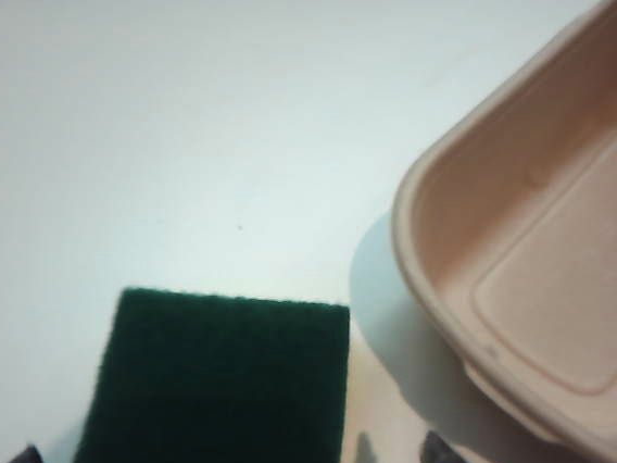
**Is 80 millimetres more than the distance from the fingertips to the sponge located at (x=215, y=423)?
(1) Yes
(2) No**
1

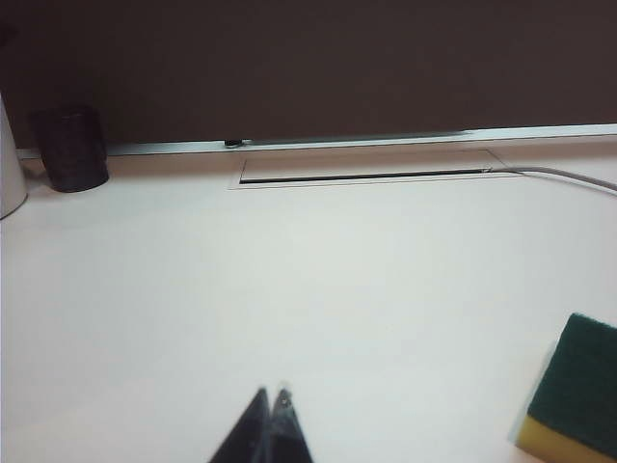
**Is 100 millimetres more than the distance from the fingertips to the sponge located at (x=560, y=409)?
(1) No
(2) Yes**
1

